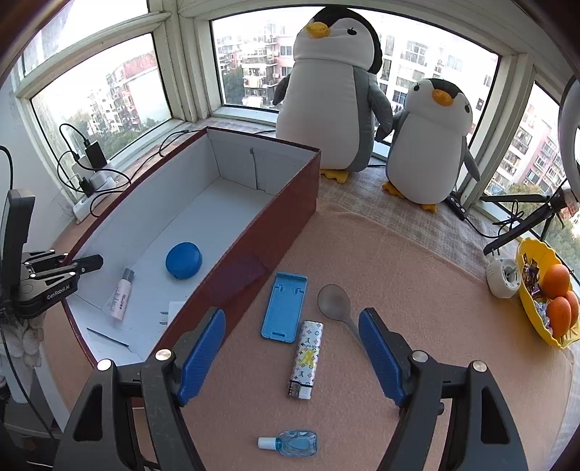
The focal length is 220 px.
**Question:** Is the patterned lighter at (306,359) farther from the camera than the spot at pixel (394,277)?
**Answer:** No

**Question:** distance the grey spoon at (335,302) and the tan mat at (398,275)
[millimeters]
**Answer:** 95 mm

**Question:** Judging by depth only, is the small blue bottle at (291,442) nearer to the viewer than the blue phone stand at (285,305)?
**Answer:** Yes

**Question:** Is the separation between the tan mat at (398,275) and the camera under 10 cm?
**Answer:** No

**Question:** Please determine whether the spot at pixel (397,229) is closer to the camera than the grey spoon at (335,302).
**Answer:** No

